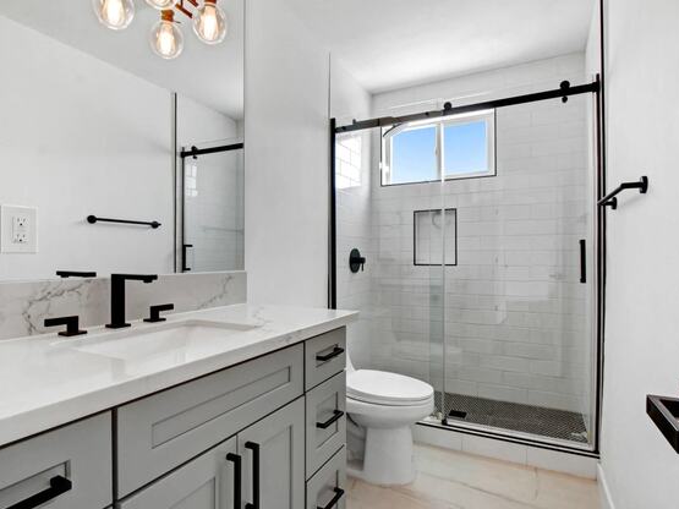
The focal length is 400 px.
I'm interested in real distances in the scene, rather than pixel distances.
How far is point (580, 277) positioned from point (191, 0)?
241 centimetres

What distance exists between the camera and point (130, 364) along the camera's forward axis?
29.5 inches

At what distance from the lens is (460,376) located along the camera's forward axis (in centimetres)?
271

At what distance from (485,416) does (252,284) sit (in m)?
1.70

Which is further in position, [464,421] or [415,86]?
[415,86]

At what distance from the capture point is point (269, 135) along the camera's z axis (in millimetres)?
2034

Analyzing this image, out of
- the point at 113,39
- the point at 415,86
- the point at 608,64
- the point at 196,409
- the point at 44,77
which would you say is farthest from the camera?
the point at 415,86

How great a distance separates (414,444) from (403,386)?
510 mm

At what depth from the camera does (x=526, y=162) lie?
262 centimetres

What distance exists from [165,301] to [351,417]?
44.3 inches

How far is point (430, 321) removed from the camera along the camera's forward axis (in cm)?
272

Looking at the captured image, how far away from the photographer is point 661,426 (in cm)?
48

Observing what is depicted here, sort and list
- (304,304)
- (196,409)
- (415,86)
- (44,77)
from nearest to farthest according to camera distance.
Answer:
(196,409) < (44,77) < (304,304) < (415,86)

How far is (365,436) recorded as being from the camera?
213cm

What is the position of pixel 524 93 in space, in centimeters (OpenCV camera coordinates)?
(117, -102, 254)

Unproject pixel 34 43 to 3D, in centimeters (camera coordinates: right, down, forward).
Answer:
(-80, -56, 105)

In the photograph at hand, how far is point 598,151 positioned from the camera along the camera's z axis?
2.05 m

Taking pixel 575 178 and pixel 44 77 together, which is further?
pixel 575 178

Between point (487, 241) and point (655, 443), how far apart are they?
1782mm

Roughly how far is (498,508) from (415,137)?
2.18 metres

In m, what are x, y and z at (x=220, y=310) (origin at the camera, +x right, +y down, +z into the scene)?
(-0.46, 0.22, 1.56)

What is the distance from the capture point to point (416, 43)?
2535 mm
